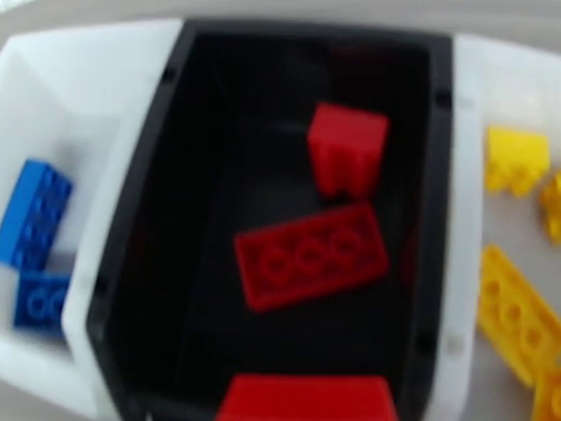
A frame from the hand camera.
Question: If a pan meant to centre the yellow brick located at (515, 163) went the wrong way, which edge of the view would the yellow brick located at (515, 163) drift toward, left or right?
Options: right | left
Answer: right

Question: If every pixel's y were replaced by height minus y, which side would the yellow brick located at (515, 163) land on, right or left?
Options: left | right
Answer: right

